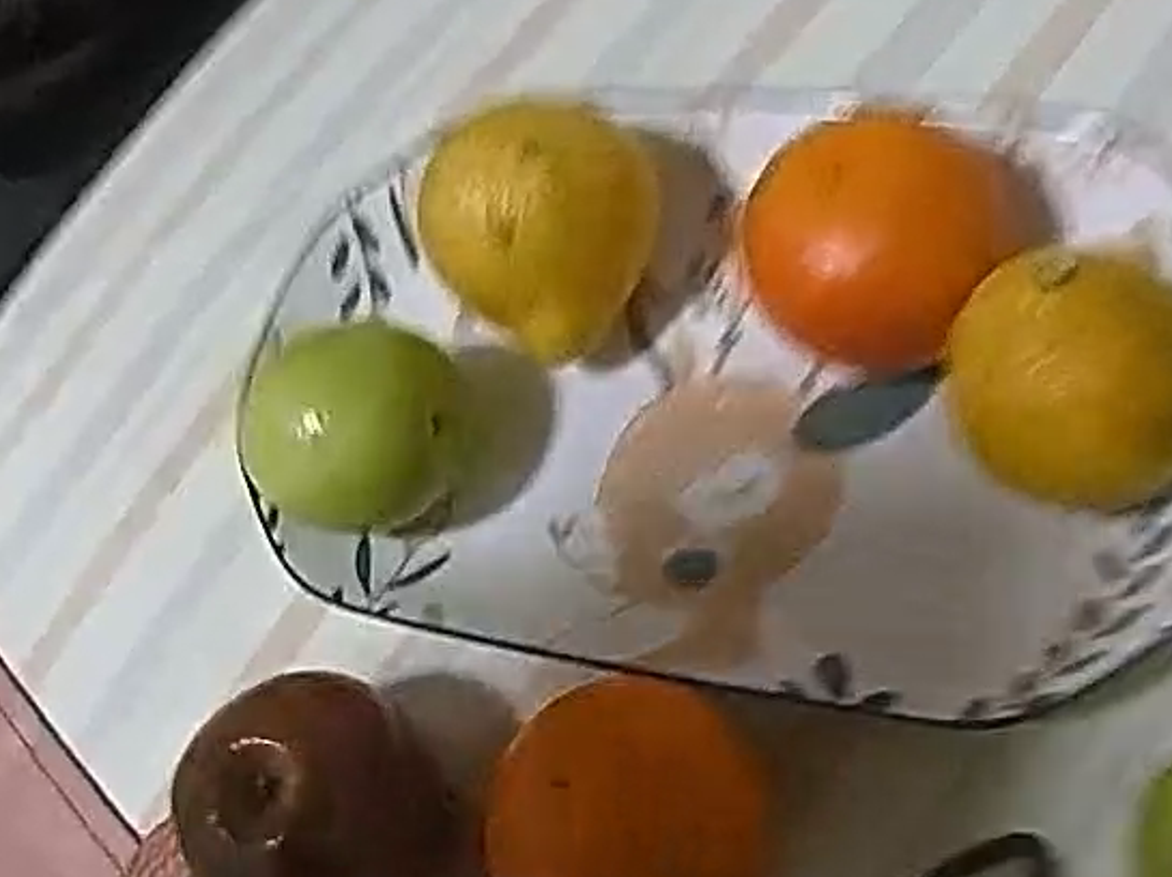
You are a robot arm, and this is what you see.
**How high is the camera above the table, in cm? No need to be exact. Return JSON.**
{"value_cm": 29}

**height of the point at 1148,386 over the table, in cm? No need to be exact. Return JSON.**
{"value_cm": 5}

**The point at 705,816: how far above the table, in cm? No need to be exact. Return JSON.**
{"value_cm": 4}

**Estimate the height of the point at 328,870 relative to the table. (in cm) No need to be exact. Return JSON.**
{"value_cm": 4}

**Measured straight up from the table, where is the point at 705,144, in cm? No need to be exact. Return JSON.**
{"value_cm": 2}

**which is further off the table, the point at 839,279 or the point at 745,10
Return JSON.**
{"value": "point at 839,279"}

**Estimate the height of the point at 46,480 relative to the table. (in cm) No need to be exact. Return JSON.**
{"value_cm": 0}

